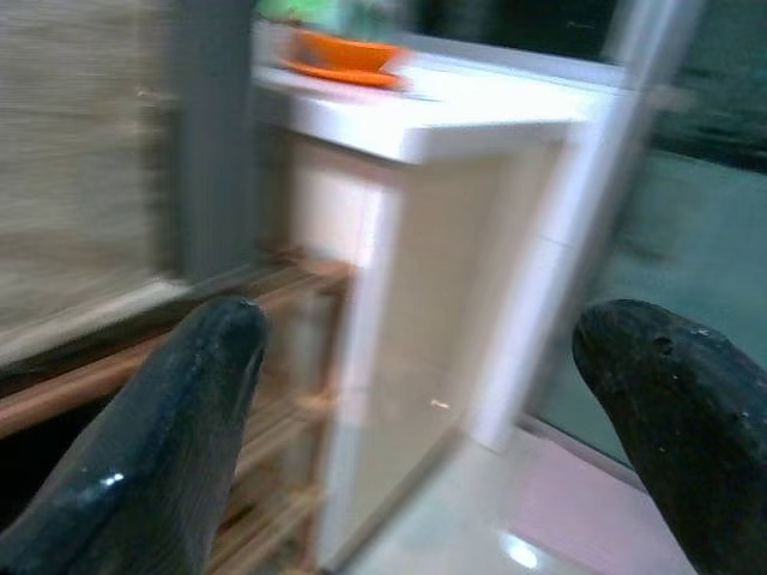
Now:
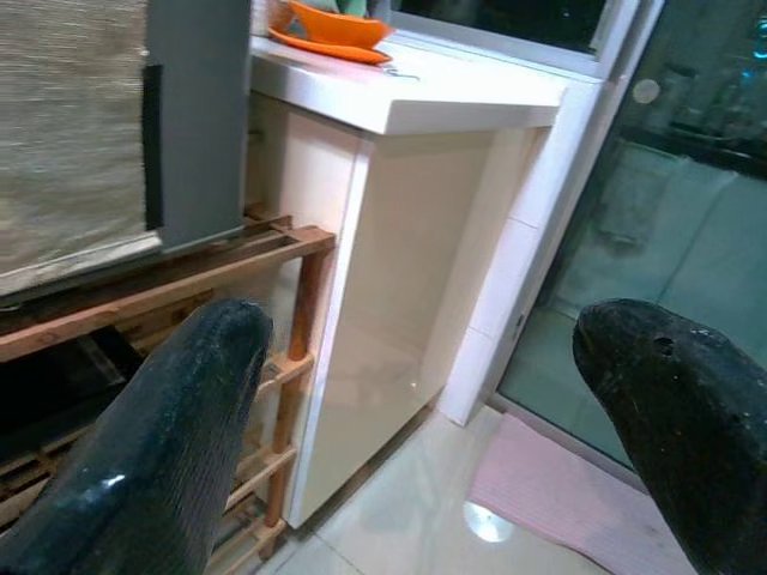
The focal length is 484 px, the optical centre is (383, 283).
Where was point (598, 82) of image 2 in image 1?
[615, 91]
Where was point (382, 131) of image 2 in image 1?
[404, 158]
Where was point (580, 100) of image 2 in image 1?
[600, 110]
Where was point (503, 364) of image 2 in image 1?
[536, 385]
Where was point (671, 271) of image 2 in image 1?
[708, 280]
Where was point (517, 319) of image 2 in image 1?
[551, 340]
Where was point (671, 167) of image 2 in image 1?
[695, 171]
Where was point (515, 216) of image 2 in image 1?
[540, 233]
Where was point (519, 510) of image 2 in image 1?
[564, 541]
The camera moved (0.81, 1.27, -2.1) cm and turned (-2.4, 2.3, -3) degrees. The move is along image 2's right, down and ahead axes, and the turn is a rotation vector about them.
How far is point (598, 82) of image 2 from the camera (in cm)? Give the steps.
In image 1: (615, 91)
Lens distortion: small
Corrected for the turn = (615, 91) rotated by (2.4, -2.3, 3) degrees = (605, 83)
Disparity in x = 605 - 598 = 7 px, too small to triangulate
Depth by eye ≈ 84.3 cm
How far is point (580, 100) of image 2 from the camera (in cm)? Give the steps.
In image 1: (600, 110)
Lens distortion: small
Corrected for the turn = (600, 110) rotated by (2.4, -2.3, 3) degrees = (589, 101)
Disparity in x = 589 - 580 = 9 px, too small to triangulate
Depth by eye ≈ 85.7 cm
